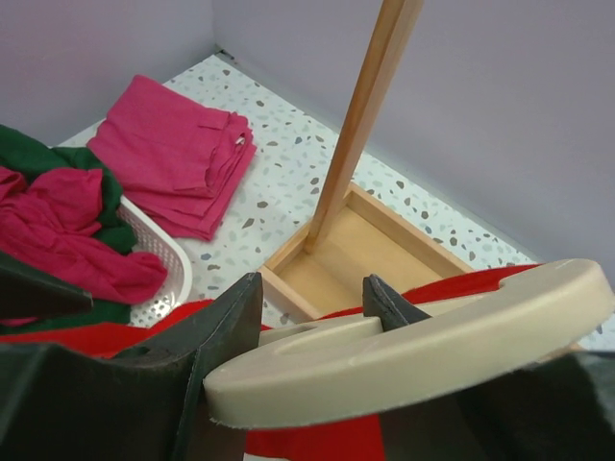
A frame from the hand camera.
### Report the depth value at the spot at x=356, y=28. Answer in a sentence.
The z-distance from the camera to the spot at x=356, y=28 is 25.3 inches.

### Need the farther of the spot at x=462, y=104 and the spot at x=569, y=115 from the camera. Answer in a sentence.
Of the spot at x=462, y=104 and the spot at x=569, y=115, the camera is farther from the spot at x=462, y=104.

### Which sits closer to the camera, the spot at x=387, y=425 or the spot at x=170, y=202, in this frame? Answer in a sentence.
Between the spot at x=387, y=425 and the spot at x=170, y=202, the one more in the foreground is the spot at x=387, y=425.

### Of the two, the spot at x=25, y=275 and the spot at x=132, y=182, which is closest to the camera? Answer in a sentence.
Between the spot at x=25, y=275 and the spot at x=132, y=182, the one that comes first in depth is the spot at x=25, y=275.

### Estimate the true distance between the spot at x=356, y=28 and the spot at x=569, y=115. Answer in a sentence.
The estimated distance from the spot at x=569, y=115 to the spot at x=356, y=28 is 14.3 inches.

